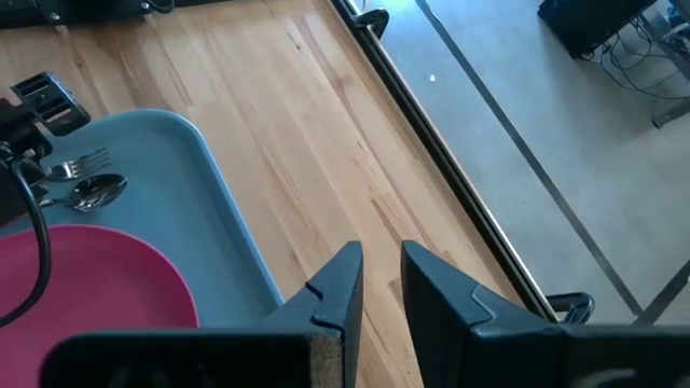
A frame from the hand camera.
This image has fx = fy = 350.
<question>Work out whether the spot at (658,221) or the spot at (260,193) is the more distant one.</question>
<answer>The spot at (658,221).</answer>
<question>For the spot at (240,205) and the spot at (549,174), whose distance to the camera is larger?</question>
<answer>The spot at (549,174).</answer>
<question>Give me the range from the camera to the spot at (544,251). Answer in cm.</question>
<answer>About 169.6 centimetres.</answer>
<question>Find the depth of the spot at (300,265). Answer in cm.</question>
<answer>About 44.8 centimetres.</answer>
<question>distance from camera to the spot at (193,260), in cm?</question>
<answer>About 40.9 centimetres.</answer>
